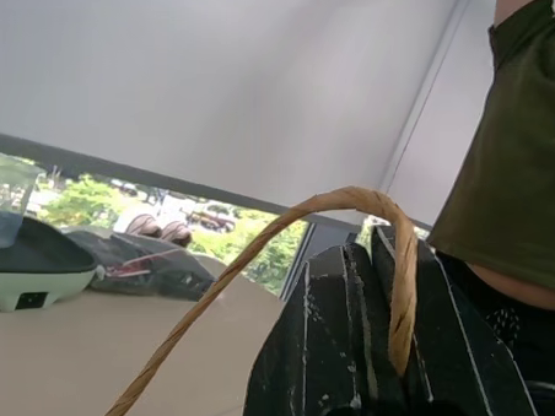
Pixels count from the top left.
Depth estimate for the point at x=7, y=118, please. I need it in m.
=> 0.722 meters, roughly.
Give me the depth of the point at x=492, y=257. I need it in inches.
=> Somewhere near 34.2 inches.
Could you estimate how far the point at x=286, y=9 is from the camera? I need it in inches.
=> Maybe 40.3 inches.
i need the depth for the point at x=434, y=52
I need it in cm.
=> The point at x=434, y=52 sits about 147.1 centimeters away.
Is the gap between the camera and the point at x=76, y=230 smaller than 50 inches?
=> yes
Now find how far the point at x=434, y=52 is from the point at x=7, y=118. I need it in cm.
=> About 119.3 centimeters apart.
